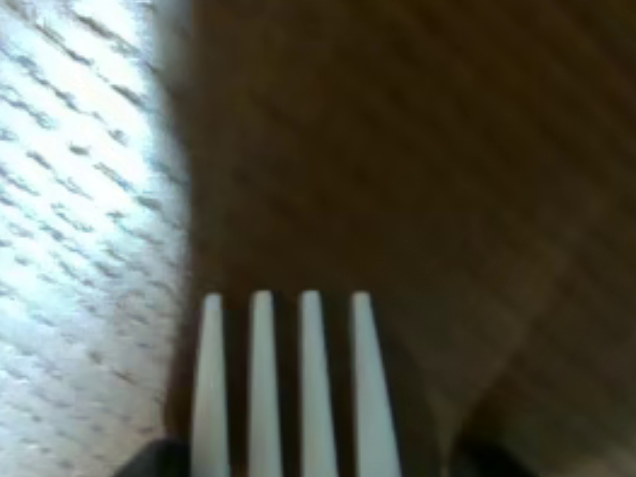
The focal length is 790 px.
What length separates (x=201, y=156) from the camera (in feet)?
0.244

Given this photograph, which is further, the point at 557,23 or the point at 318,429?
the point at 318,429

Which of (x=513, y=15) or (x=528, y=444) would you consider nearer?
(x=513, y=15)

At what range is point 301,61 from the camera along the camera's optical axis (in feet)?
0.225

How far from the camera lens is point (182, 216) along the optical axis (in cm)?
7.8

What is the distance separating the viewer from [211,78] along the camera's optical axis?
70 mm

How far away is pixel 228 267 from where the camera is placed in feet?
0.268

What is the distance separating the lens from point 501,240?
78 millimetres

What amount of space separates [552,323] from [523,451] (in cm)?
2.0

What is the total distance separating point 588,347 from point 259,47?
0.047m

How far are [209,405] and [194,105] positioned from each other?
0.117 feet

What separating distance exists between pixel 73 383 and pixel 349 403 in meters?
0.032

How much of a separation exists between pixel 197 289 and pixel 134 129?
0.019 m

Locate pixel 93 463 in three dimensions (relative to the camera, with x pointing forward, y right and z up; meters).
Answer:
(0.100, -0.029, -0.028)

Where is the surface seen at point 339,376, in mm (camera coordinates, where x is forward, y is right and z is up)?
(88, 2, -15)

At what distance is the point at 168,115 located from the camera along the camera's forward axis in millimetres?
72

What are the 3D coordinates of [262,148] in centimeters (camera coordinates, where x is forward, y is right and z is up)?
(7.4, -0.5, 0.8)

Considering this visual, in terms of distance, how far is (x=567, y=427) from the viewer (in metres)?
0.091

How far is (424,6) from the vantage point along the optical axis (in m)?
0.065
